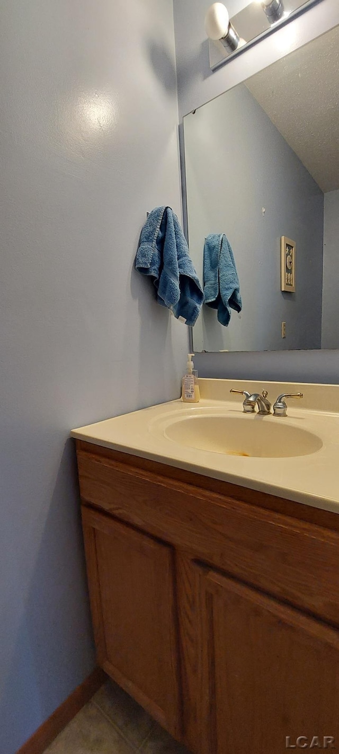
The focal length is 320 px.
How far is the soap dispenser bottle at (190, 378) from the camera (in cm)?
118.7
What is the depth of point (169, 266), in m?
1.059
